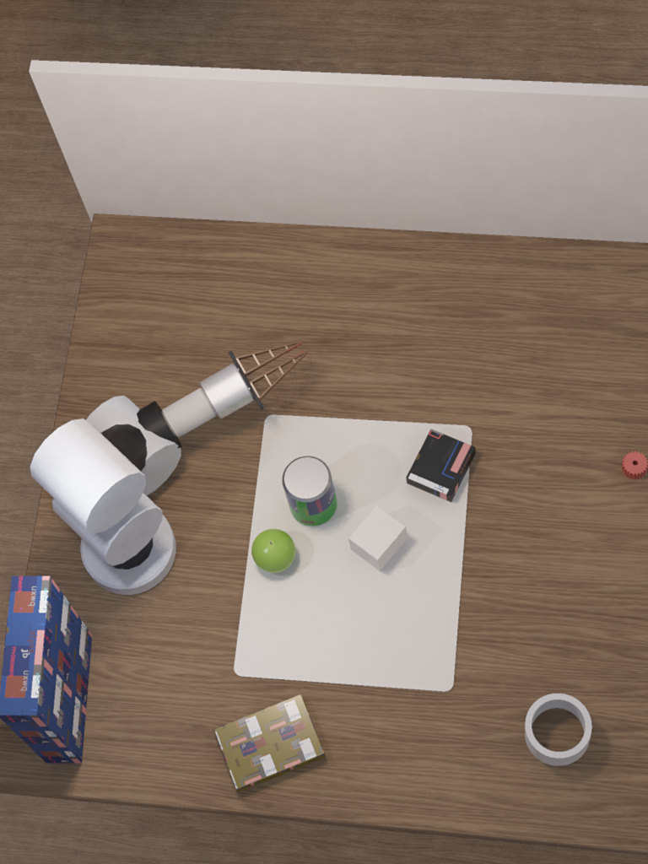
I'd like to know the width of the box seen at (269, 743).
Looks like 0.14 meters.
Any idea how wide the block seen at (378, 537) is?
0.07 meters
Give the depth of the box seen at (269, 743) relative to the camera.
Roughly 2.55 meters.
Estimate the camera's range to the block seen at (378, 537).
About 2.63 meters from the camera.
